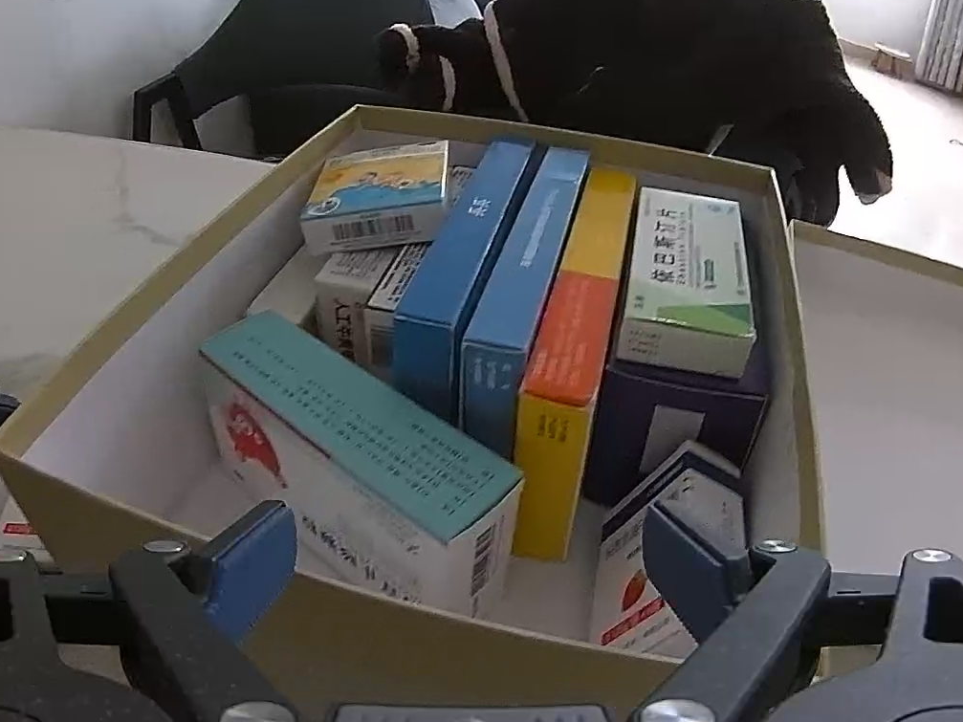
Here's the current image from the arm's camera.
> the cardboard box at pixel (566, 365), width
Roughly is fine. Spell it out.
Three centimetres.
> Depth reading at the cardboard box at pixel (566, 365)? Roughly is fine. Spell it out.
Twenty-five centimetres.
> At what distance from the camera does the tan box at pixel (109, 460) appear? Roughly is fine. Spell it out.
Twenty-five centimetres.
> Camera-to-white box at pixel (348, 279) range? Roughly is fine. Spell it out.
Thirty-two centimetres.
> Give the 3D distance separating the cardboard box at pixel (566, 365) and the white box at pixel (348, 279). Roughly is fine. Spell it out.
Twelve centimetres.
